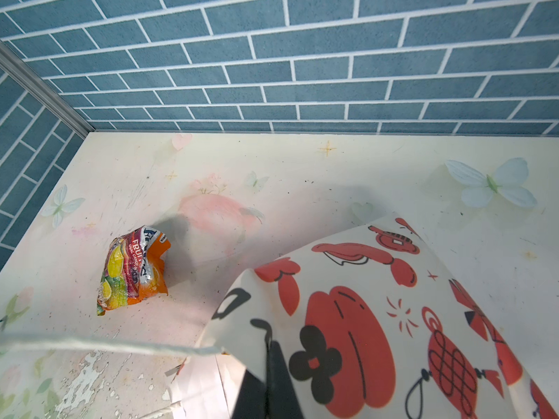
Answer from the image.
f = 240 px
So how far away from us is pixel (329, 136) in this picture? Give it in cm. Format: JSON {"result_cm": 47.5}
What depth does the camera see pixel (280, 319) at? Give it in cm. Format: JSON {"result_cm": 11.9}
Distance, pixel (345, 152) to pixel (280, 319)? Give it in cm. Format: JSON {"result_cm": 38.4}
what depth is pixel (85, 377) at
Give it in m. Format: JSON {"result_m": 0.340}
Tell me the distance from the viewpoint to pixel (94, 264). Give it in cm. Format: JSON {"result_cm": 43.2}
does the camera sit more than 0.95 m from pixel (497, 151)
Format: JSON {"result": false}
